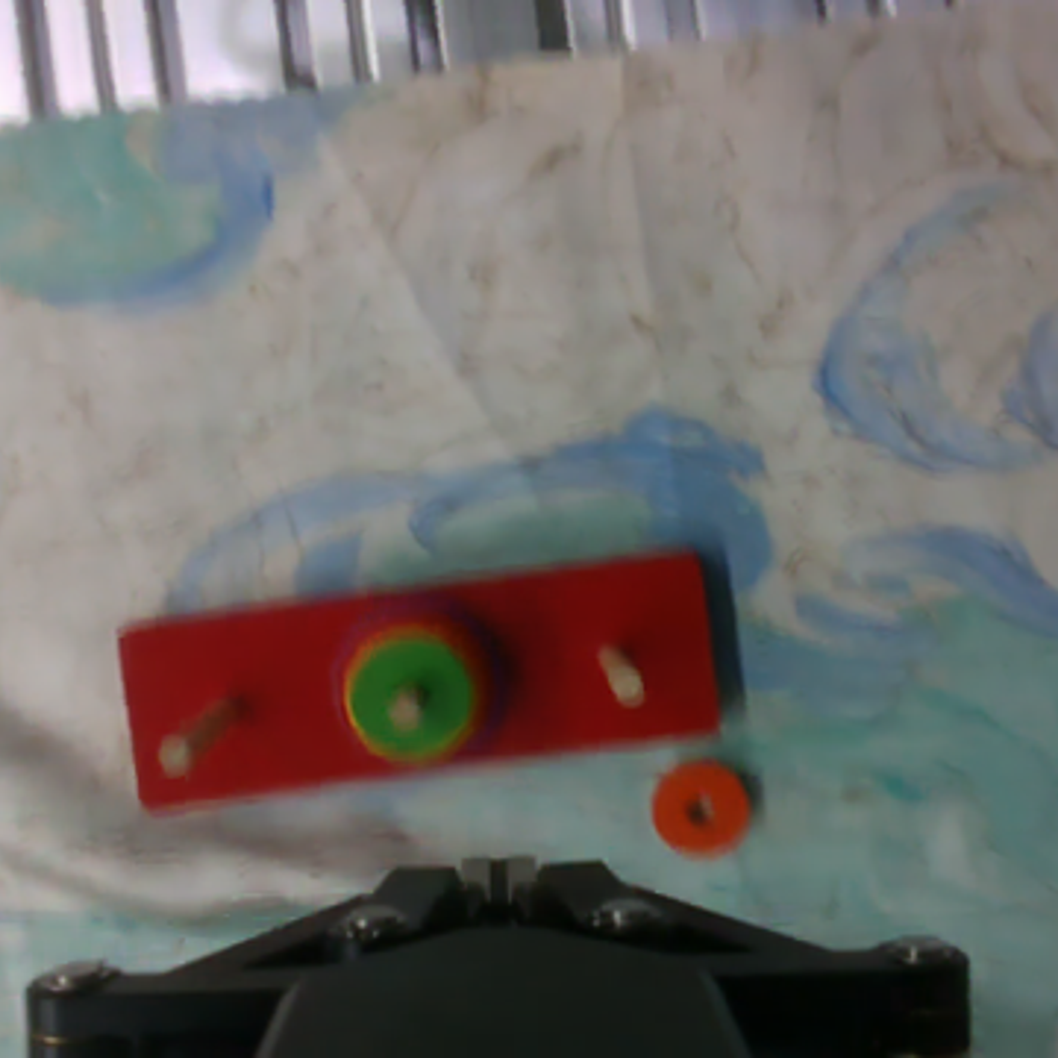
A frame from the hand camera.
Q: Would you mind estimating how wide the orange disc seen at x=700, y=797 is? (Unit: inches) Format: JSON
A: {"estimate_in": 1.2}
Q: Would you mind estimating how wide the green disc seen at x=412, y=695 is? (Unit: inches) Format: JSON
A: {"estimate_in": 1.5}
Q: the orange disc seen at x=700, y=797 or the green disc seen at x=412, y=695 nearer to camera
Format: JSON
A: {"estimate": "green disc"}
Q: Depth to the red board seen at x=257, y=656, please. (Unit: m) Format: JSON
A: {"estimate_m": 0.403}
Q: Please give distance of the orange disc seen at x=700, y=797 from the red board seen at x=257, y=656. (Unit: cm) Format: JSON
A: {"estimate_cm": 14.4}
